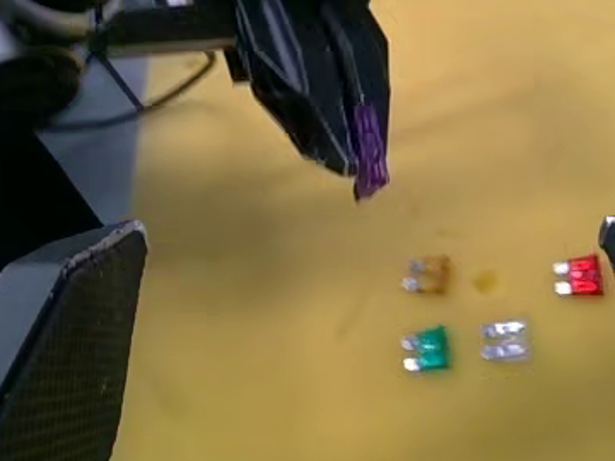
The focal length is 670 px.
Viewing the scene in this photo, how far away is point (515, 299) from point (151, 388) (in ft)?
0.554

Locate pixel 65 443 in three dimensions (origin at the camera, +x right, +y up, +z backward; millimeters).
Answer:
(-26, -23, -73)

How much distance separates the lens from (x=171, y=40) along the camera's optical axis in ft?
0.636

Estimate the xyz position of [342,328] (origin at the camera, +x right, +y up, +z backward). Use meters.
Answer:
(0.016, -0.044, -0.303)

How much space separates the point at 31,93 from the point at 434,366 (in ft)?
0.786

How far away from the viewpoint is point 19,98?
339mm

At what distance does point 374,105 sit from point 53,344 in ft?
0.324

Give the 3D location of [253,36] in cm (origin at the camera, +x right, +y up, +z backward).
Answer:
(-1.4, 5.0, -16.8)

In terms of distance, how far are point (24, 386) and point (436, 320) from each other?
0.241 meters

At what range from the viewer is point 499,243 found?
0.996 feet

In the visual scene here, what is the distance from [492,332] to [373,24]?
0.500ft

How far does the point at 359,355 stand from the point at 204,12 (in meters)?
0.162

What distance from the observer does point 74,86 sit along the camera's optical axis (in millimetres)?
351

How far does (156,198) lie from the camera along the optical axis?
0.399m

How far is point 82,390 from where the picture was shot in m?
0.078

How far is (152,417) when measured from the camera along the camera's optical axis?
0.306 metres

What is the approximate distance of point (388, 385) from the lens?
0.279 m

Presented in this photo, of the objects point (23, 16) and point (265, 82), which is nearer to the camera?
point (265, 82)

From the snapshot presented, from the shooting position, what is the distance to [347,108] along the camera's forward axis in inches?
5.98
